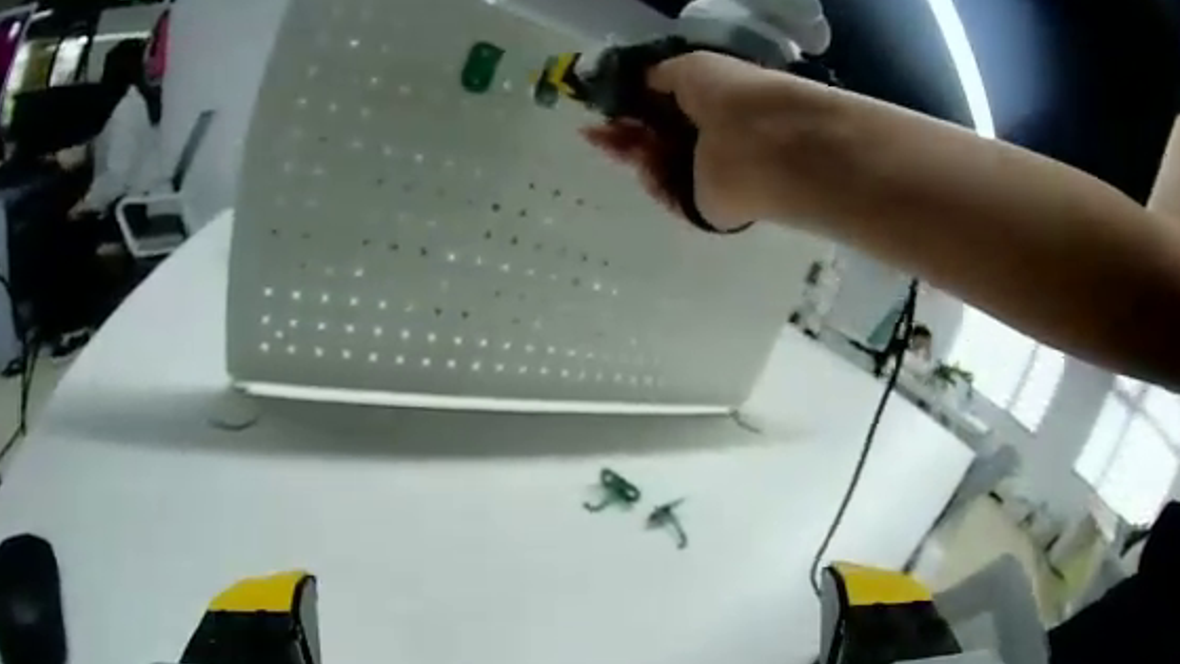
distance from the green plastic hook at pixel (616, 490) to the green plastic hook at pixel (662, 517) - 5.1 cm
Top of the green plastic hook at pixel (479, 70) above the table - 33.1 cm
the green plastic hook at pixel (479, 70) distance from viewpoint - 29.6 cm
